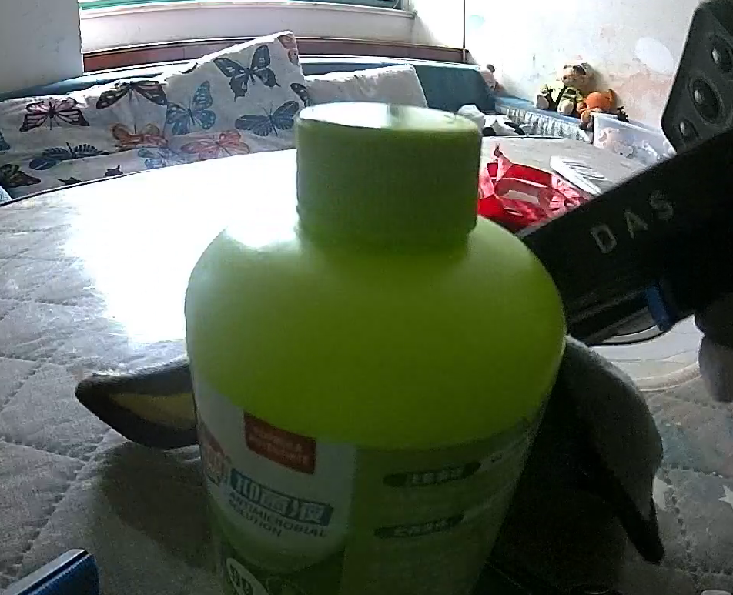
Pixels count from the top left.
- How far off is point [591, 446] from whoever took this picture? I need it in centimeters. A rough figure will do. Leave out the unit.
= 13
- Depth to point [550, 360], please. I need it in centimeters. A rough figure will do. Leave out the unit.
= 9
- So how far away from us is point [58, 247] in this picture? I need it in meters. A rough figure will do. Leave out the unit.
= 0.35
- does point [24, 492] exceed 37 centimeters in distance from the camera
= no
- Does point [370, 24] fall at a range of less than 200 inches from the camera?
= yes
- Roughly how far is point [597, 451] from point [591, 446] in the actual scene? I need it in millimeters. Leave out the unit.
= 2
